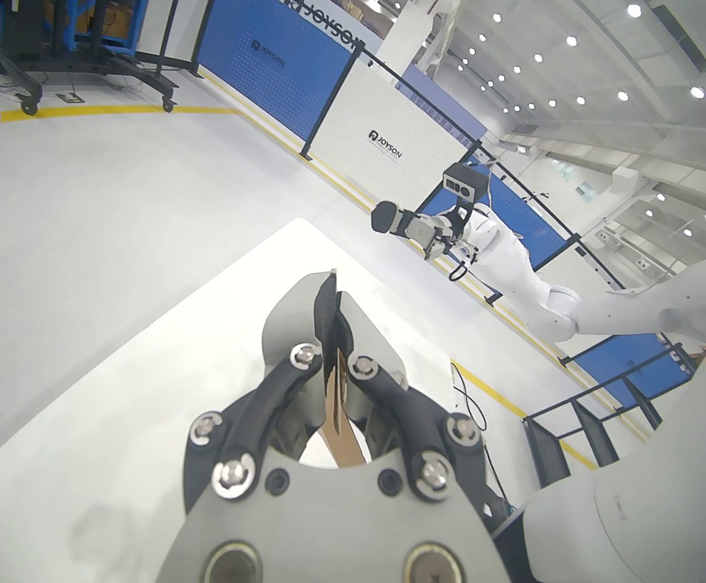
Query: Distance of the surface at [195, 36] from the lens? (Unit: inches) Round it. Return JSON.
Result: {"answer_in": 102}
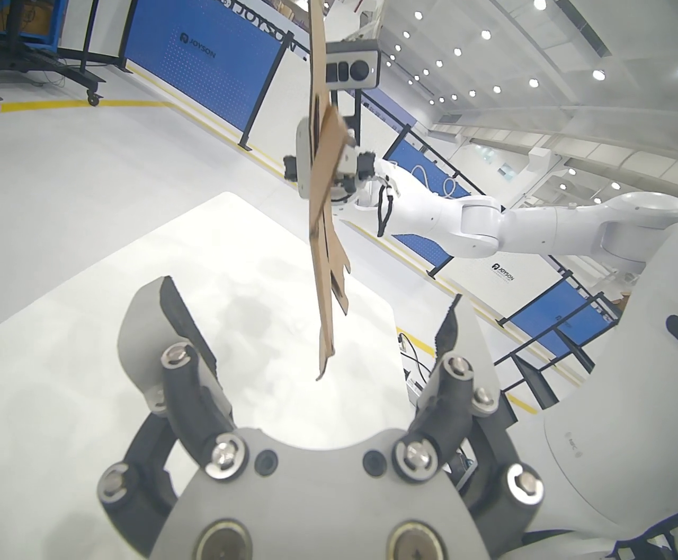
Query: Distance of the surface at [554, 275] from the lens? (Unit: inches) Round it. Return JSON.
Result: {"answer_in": 120}
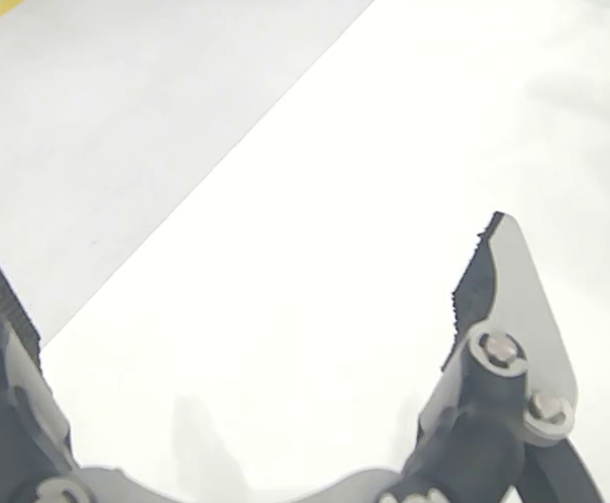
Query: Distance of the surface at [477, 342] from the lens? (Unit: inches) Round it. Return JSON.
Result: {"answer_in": 4}
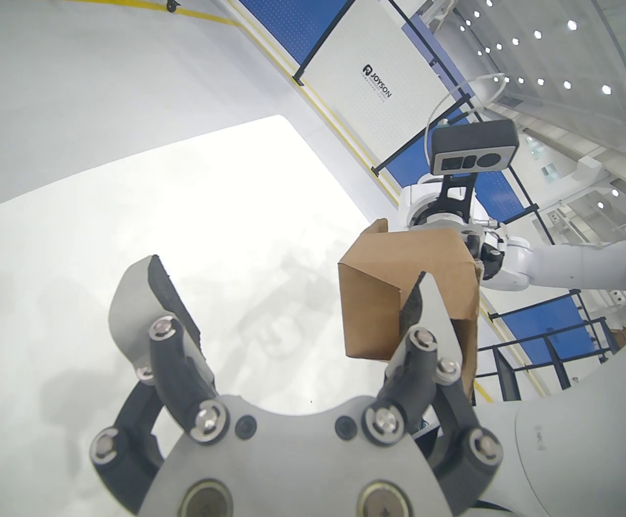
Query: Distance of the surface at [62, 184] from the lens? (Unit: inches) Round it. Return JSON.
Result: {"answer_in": 9}
